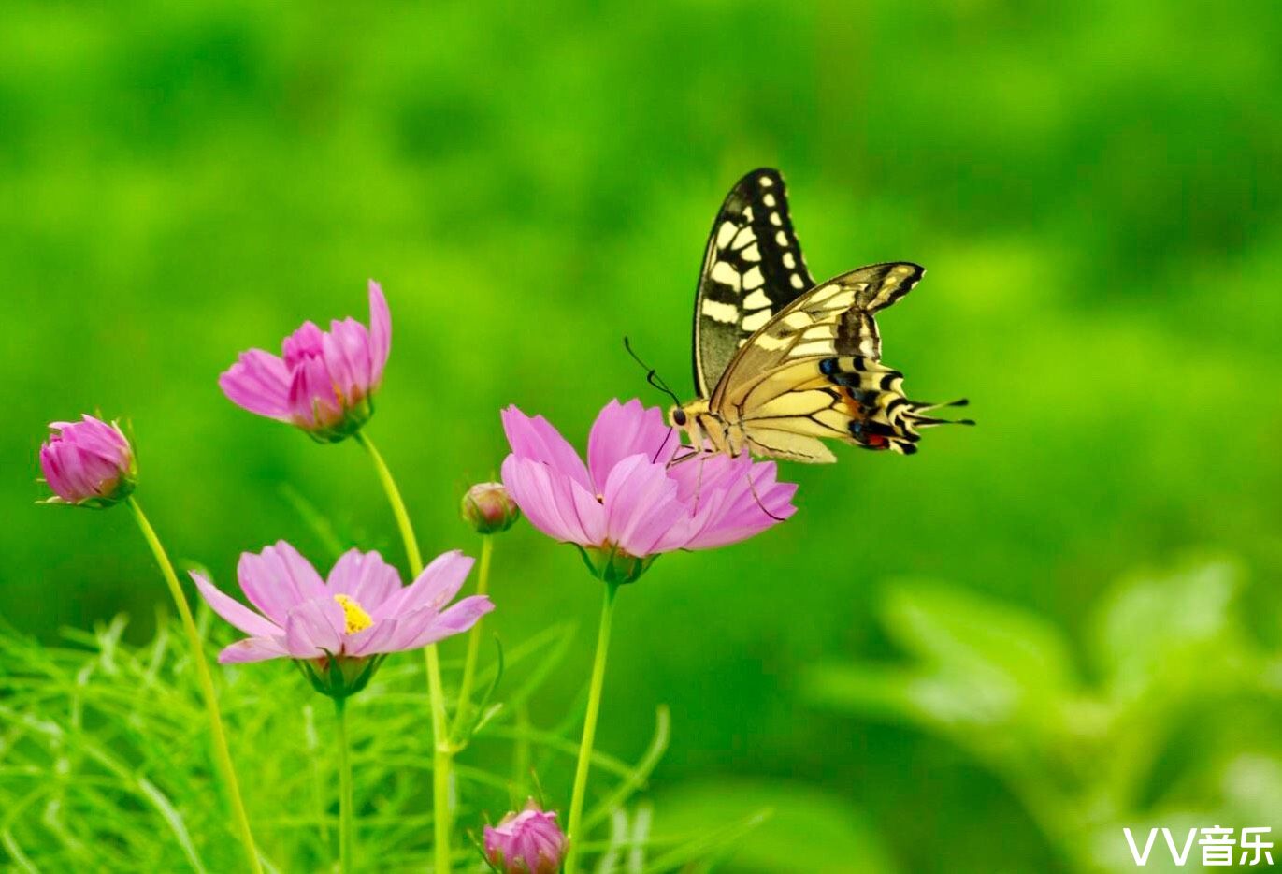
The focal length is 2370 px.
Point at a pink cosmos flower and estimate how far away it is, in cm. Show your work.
Pixel: (340, 612)
Edges: (220, 615), (491, 607)
Span in pixels = sqrt((491 - 220)^2 + (615 - 607)^2) = 271 px
Real span: about 4.6 cm
Depth = focal length * real span / span in pixels = 2370 * 4.6 / 271 = 40.2 cm
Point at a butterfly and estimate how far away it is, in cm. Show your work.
Pixel: (791, 342)
Edges: (722, 204), (835, 458)
Span in pixels = sqrt((835 - 722)^2 + (458 - 204)^2) = 278 px
Real span: about 5.9 cm
Depth = focal length * real span / span in pixels = 2370 * 5.9 / 278 = 50.3 cm
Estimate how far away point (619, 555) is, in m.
0.415
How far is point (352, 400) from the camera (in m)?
0.437
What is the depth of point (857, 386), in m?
0.485
